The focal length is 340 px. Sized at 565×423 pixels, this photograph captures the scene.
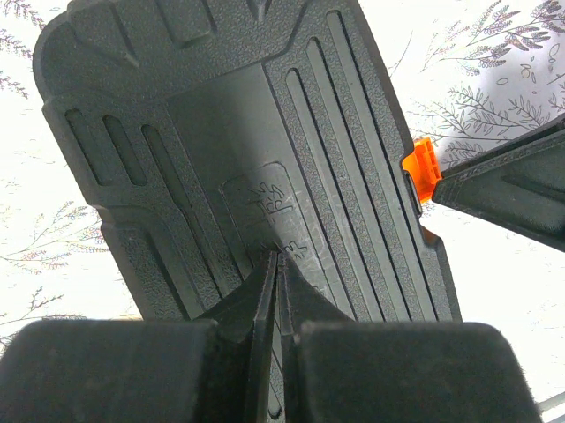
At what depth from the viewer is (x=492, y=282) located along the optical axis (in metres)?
0.238

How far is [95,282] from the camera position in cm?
20.5

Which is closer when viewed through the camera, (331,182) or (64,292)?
(331,182)

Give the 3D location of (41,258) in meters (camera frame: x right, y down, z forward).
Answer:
(-0.143, 0.025, 0.199)

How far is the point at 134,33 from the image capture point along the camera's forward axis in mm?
129

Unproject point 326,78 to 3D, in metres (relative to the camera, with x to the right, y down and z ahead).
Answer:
(0.017, -0.056, 0.139)

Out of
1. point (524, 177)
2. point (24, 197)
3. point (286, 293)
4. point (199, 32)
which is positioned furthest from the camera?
point (24, 197)

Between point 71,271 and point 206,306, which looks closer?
point 206,306

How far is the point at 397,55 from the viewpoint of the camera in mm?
206

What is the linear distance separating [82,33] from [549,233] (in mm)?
225

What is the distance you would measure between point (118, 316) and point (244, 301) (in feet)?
0.510

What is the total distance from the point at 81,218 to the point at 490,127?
26.0 centimetres

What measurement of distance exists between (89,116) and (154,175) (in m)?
0.033

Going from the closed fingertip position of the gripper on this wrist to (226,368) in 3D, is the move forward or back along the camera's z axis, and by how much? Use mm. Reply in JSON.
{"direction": "back", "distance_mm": 105}

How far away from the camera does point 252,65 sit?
0.443 feet

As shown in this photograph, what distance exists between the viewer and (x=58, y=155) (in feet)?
0.629

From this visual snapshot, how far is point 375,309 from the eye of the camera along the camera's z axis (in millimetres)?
158

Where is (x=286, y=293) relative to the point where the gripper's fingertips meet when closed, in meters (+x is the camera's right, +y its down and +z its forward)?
(0.004, 0.003, -0.052)

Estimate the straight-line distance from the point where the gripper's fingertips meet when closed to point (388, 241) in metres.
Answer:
0.051

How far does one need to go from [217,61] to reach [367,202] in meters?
0.084

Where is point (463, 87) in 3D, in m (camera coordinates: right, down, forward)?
(0.113, -0.081, 0.214)

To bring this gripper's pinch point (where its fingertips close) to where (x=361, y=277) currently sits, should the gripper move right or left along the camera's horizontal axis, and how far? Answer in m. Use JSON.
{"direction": "right", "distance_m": 0.038}

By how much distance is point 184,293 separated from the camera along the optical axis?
14.4cm

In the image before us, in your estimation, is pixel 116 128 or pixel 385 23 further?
pixel 385 23

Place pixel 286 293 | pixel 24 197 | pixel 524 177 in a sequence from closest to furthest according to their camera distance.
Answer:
pixel 286 293 < pixel 524 177 < pixel 24 197

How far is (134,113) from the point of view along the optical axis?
132 mm

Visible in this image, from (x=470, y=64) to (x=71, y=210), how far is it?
0.258 metres
